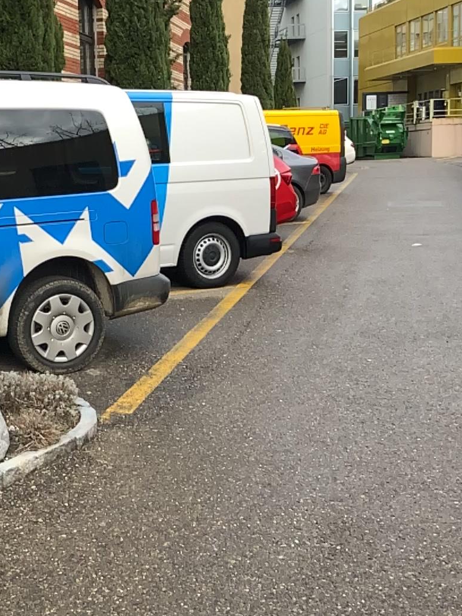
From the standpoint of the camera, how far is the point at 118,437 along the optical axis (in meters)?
4.67

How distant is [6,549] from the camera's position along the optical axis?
3473mm

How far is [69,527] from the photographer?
3.68m

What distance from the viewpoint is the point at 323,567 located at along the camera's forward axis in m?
3.36

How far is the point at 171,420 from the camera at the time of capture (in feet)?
16.1

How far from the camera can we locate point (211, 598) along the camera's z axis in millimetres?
3138

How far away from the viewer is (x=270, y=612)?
3059mm

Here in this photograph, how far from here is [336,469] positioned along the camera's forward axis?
4259 millimetres
